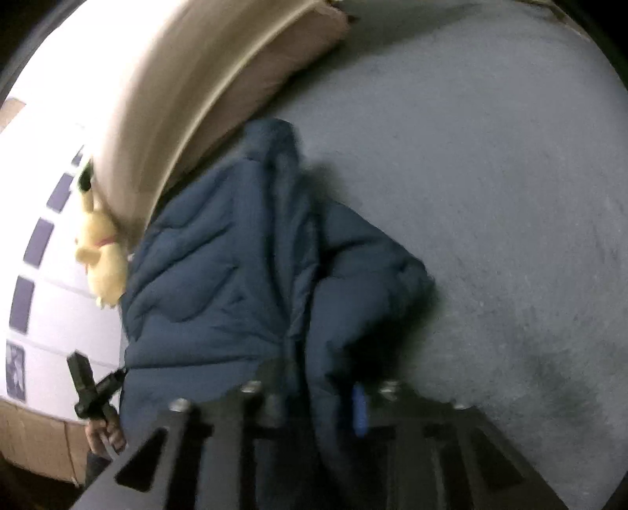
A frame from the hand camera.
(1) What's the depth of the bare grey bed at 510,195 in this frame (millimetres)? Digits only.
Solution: 115
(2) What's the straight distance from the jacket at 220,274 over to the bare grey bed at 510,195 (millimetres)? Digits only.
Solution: 217
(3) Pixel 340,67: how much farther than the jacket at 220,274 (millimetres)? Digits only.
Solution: 142
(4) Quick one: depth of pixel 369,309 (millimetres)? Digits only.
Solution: 112
